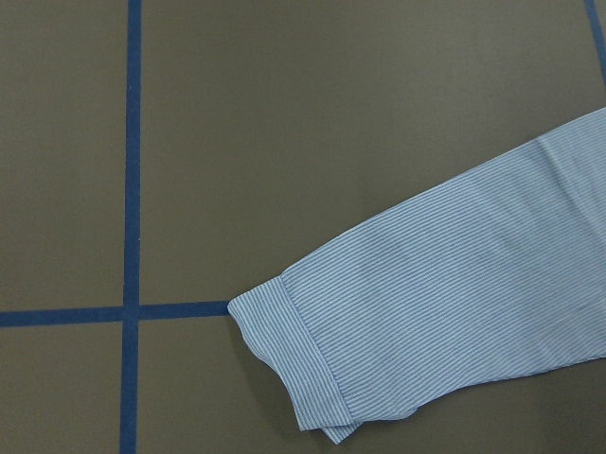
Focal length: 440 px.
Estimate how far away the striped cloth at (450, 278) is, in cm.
31.2
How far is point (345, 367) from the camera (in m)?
0.29
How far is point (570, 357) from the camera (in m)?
0.32
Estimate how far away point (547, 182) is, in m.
0.35
